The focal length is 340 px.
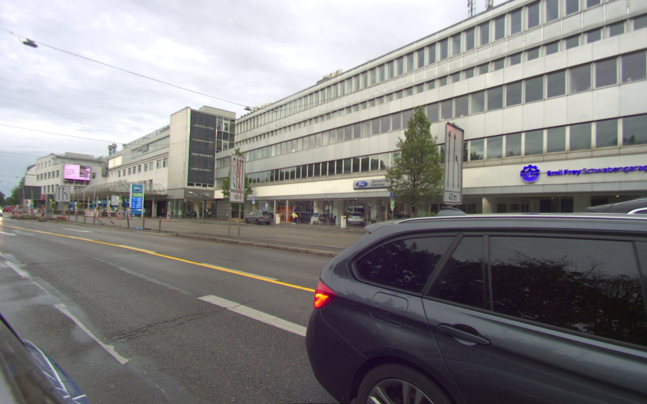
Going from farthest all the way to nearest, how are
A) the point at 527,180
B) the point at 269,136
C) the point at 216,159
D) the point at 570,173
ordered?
the point at 216,159, the point at 269,136, the point at 527,180, the point at 570,173

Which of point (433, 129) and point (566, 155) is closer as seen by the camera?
point (566, 155)

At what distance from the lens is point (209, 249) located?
1179cm

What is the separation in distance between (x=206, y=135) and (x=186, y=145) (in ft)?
14.1

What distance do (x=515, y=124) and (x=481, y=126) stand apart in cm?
229

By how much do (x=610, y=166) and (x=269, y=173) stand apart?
41.3 metres

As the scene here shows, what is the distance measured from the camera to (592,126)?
19900mm

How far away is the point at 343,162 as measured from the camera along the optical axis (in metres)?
36.2

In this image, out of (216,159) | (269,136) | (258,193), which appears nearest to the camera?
(258,193)

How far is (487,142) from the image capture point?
24646 millimetres

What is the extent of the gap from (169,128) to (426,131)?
5627cm

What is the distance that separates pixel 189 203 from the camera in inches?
2819

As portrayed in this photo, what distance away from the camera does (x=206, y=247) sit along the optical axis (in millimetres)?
12508

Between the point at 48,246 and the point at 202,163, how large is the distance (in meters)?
49.9

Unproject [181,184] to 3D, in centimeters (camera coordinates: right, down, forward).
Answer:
(-2410, -279, 5911)

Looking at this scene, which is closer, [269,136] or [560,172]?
[560,172]

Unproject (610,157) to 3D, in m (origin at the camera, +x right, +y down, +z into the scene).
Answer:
(16.52, -2.38, 19.03)

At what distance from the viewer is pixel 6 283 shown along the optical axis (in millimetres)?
6439

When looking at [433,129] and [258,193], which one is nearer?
[433,129]

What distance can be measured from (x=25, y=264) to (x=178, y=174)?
5454cm

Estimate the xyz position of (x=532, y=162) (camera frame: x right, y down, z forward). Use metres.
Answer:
(14.04, -2.43, 22.02)

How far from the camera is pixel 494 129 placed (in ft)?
78.5

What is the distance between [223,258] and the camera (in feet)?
32.2
